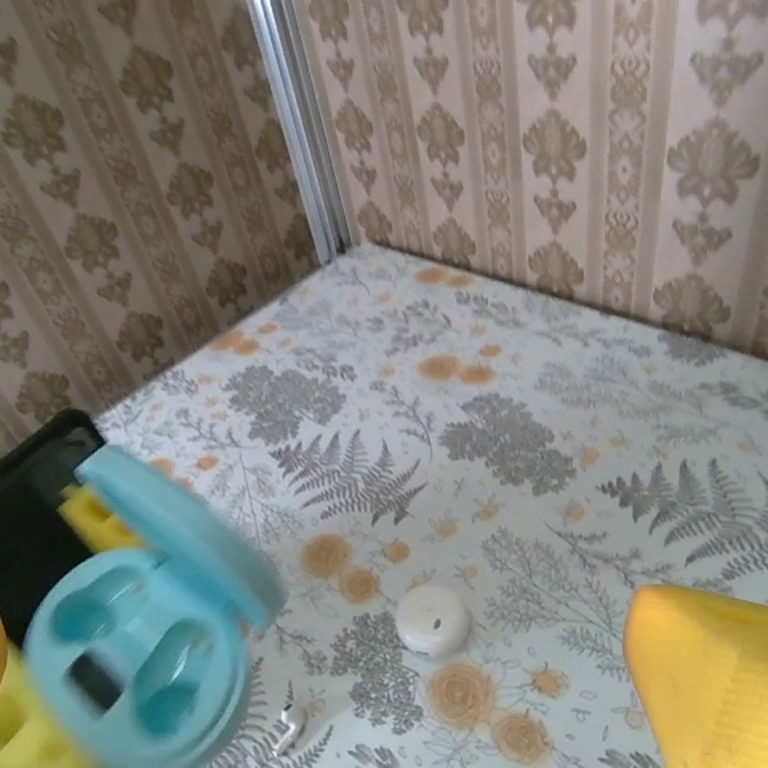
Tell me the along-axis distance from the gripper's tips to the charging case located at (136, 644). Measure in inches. 1.4 in.
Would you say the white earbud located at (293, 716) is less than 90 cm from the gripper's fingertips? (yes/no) Yes.
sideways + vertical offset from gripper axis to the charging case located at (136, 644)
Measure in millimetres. 40 mm to the left, then 42 mm down.
